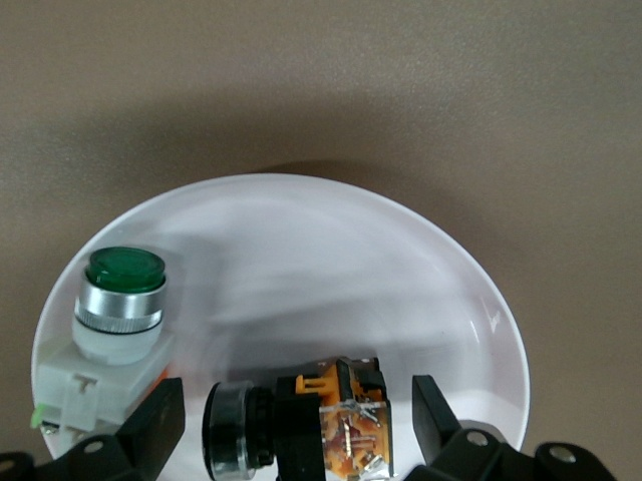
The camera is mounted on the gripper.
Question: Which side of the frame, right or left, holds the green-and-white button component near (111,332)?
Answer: left

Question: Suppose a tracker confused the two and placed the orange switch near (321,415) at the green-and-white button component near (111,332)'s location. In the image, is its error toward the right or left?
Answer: left

